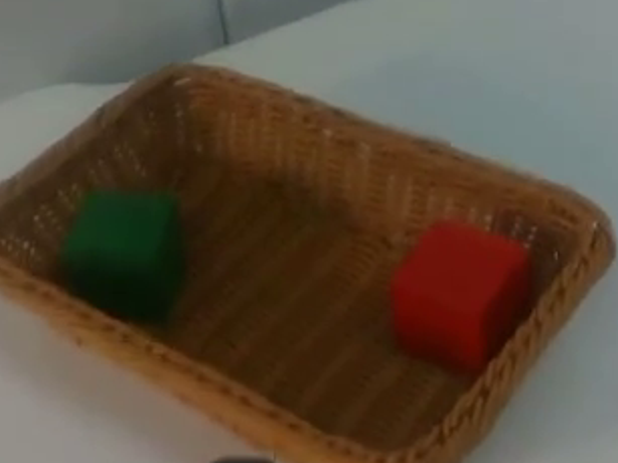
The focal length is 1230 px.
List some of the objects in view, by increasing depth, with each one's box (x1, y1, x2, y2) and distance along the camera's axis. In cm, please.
1. red cube: [391, 221, 529, 372], 55.7 cm
2. green cube: [60, 191, 185, 322], 60.1 cm

